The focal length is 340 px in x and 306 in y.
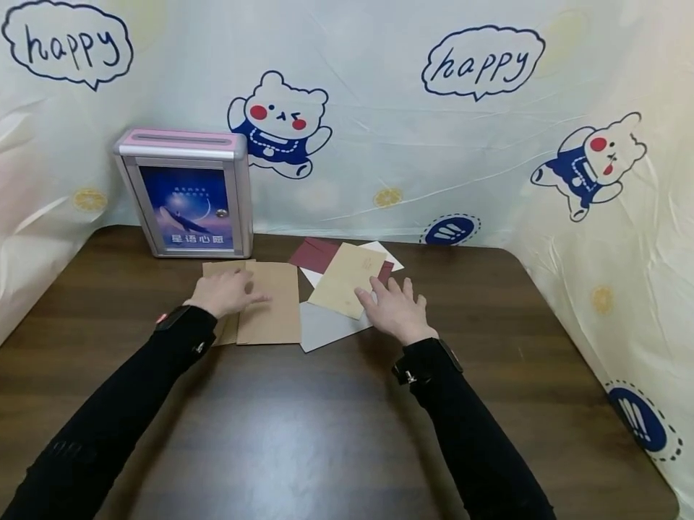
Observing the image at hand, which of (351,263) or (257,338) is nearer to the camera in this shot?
(257,338)

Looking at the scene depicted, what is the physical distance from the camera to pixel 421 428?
1.753 ft

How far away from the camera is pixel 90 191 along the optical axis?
636mm

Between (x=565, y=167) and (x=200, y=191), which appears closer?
(x=200, y=191)

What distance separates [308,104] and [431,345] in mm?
481

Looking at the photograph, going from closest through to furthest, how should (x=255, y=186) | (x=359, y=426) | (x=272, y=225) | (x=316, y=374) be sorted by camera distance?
(x=359, y=426)
(x=316, y=374)
(x=255, y=186)
(x=272, y=225)

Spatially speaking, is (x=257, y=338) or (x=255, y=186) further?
(x=255, y=186)

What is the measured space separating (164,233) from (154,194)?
0.353 ft

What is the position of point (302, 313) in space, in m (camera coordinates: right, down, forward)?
(-0.087, 0.114, 0.648)

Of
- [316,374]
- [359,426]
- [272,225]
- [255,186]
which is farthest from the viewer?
[272,225]

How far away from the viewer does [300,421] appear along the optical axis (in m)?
0.49

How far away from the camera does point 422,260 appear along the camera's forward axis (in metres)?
0.86

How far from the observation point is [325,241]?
822 millimetres

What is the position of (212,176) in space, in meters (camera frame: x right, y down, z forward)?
(-0.234, -0.162, 0.574)

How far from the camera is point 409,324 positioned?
49.3 centimetres

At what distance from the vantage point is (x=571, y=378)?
63.6 cm

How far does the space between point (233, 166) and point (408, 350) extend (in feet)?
1.40

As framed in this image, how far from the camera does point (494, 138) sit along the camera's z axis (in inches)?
26.08

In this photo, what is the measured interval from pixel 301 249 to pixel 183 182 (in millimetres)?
308

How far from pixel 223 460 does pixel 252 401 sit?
8.9 centimetres

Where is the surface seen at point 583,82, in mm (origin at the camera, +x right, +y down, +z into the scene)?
(404, -339, 599)

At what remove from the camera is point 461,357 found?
64.0cm

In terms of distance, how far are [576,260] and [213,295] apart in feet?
2.23
